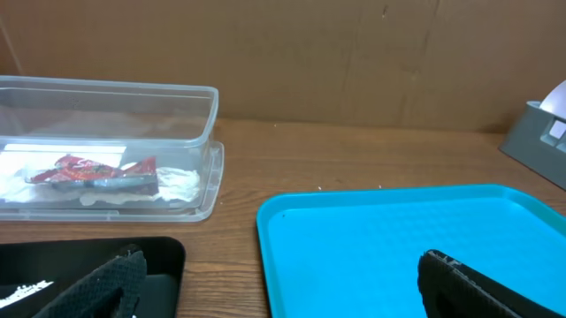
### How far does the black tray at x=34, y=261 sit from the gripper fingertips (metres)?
0.267 m

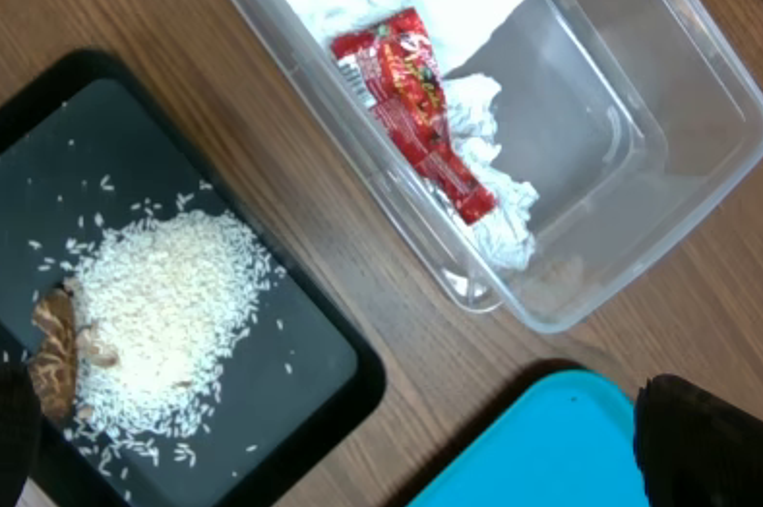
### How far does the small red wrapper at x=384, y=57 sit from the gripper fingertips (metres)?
0.304 m

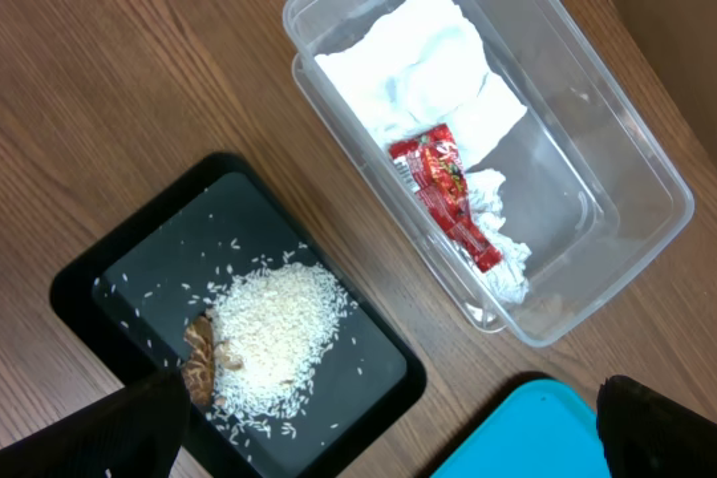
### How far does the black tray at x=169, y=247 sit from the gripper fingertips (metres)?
0.346 m

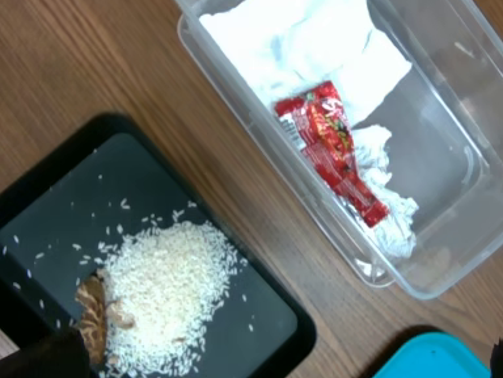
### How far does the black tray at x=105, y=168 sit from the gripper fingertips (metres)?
0.339 m

